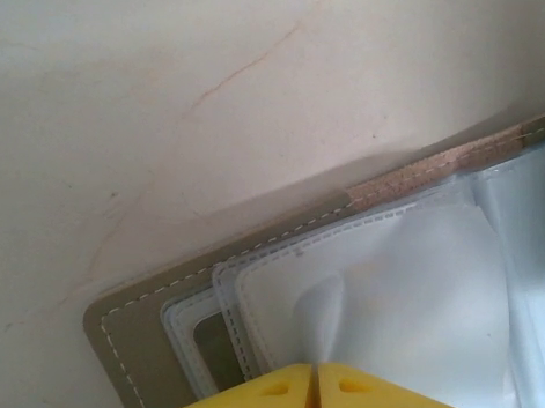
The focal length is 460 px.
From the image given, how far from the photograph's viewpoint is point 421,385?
96mm

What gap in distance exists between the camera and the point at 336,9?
93 millimetres

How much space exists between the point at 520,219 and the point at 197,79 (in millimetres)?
76

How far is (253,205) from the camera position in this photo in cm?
9.4

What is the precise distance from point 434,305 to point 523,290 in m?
0.025

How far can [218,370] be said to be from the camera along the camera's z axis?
0.092 metres

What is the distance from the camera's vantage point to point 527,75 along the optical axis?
0.103 m

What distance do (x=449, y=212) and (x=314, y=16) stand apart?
4.9cm

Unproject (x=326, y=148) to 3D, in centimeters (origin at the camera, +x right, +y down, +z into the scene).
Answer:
(1.2, -1.2, 9.6)

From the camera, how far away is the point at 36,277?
87 millimetres

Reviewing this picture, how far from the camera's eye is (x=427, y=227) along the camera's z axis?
0.303 ft

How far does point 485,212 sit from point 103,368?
3.39 inches

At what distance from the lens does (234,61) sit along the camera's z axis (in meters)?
0.090

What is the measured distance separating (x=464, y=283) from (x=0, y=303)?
0.092m

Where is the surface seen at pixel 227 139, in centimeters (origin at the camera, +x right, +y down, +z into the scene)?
(-0.9, -1.3, 9.1)

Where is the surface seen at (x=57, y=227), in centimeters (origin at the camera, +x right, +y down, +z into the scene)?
(-4.0, 0.4, 8.7)

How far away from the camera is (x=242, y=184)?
0.093 meters
